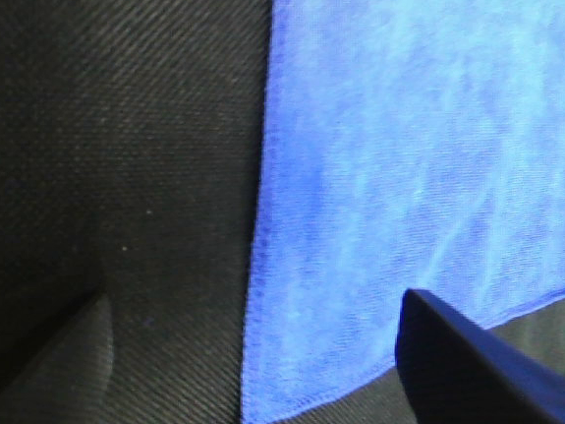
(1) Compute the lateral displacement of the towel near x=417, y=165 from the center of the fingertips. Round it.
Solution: Close to 6 centimetres to the right.
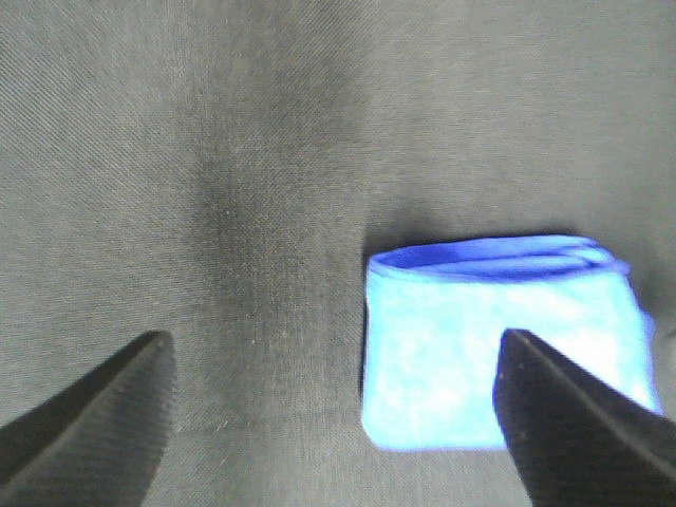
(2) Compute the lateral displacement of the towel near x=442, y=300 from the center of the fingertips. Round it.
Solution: Close to 6 centimetres to the right.
